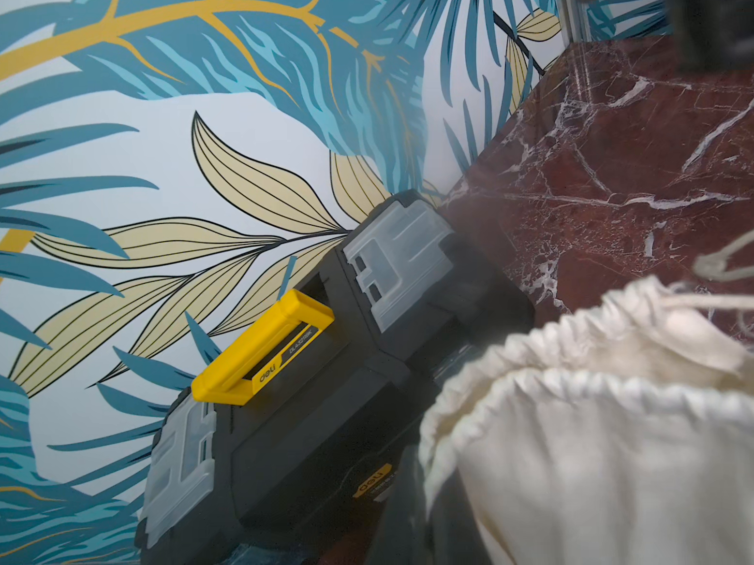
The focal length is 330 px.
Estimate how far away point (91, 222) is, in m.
0.36
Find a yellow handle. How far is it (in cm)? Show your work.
Location: (221, 386)
Edges: (208, 401), (316, 301)
Apparent span = sqrt((316 - 208)^2 + (401 - 301)^2) = 147 px
Real span ≈ 12.5 cm
Depth = focal length * real span / apparent span = 330 * 12.5 / 147 = 28.1 cm
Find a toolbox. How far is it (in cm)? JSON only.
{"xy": [276, 461], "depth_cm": 26.8}
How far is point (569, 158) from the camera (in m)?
0.51
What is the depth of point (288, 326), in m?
0.28
